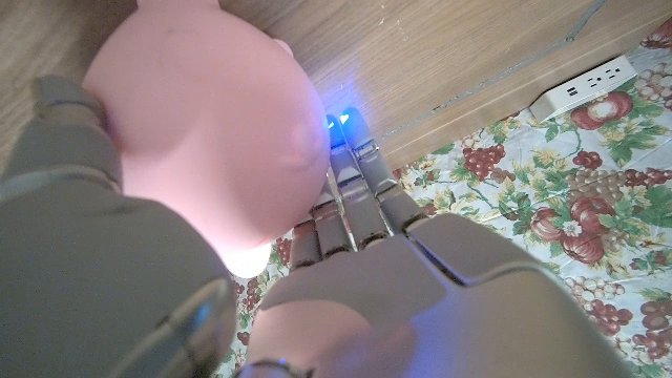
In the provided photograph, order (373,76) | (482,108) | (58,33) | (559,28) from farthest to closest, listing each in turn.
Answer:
(482,108)
(559,28)
(373,76)
(58,33)

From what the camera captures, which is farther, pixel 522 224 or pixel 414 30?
pixel 522 224

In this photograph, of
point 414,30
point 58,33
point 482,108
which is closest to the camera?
point 58,33

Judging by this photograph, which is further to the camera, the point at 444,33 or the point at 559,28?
the point at 559,28

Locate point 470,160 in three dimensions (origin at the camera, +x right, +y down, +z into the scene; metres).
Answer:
(0.349, -0.079, 0.584)

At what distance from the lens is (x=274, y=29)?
16.0cm

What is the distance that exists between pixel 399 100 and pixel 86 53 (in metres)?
0.288

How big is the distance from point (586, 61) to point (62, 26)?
26.77 inches

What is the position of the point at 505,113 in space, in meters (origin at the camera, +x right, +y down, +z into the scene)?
(0.400, -0.170, 0.537)

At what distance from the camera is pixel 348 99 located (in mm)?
262

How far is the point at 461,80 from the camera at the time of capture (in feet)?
1.036

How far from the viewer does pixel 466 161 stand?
58.7 cm

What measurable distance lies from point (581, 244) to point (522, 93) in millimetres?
313

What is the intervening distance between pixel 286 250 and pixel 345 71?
1.989 ft

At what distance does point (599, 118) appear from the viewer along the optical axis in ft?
1.671

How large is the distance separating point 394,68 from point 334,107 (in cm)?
7.2

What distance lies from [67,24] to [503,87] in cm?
51.1

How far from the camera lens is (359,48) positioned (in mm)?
202

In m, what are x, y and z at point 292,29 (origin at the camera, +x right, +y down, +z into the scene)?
(-0.027, -0.106, 0.164)

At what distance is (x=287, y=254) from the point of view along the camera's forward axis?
74.0cm

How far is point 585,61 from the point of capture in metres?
0.419

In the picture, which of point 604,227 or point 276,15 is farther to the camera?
point 604,227

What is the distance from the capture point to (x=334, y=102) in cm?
25.9
